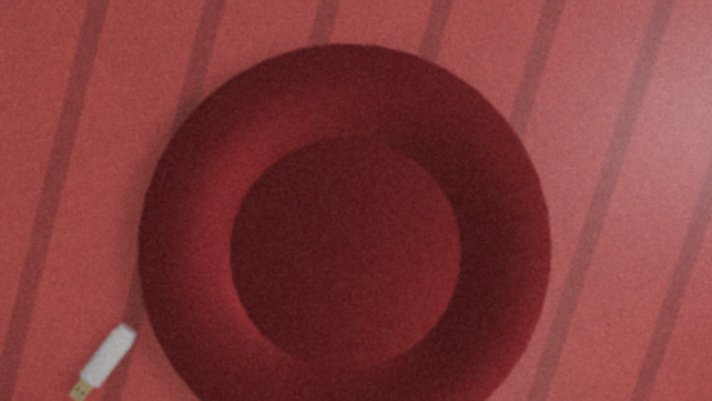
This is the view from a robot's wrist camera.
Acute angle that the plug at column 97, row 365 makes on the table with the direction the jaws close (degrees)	51
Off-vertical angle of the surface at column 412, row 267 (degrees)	90
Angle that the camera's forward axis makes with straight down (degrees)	6
